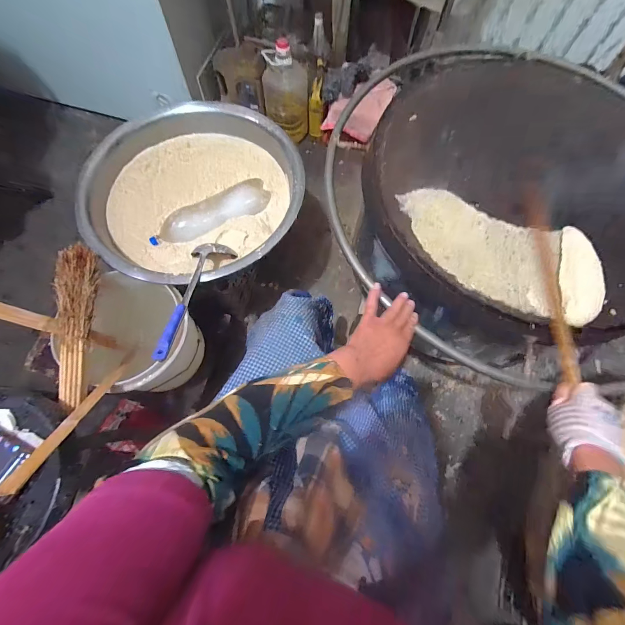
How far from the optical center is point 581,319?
1.610ft

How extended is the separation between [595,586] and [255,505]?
33.5 centimetres

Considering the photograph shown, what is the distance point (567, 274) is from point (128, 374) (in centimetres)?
85.1

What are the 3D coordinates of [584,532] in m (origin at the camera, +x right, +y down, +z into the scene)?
(0.288, 0.233, 0.330)

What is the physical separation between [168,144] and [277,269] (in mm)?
481

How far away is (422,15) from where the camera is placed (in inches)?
45.40

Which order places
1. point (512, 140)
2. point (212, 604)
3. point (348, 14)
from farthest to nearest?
point (348, 14) → point (512, 140) → point (212, 604)

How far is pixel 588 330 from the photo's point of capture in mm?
511

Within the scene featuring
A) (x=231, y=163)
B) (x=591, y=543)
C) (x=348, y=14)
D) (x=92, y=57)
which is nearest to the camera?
(x=591, y=543)

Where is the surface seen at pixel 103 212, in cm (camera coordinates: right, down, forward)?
(-52.9, -25.2, 78.6)

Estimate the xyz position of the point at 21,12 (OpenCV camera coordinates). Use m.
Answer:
(-1.145, -1.179, 1.224)

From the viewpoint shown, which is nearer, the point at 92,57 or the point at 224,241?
the point at 224,241

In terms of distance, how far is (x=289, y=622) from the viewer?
19.1 centimetres

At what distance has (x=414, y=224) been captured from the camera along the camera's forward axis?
0.56 meters

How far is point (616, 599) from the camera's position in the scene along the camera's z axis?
11.12 inches

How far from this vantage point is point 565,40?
3.977ft

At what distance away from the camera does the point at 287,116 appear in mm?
1177

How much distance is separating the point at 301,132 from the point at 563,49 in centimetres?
109.6

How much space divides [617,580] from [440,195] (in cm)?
54.9

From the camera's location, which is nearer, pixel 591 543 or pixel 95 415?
pixel 591 543

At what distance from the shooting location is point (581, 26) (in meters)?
1.17

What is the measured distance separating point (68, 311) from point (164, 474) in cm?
52.9

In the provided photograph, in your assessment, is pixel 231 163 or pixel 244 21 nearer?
pixel 231 163
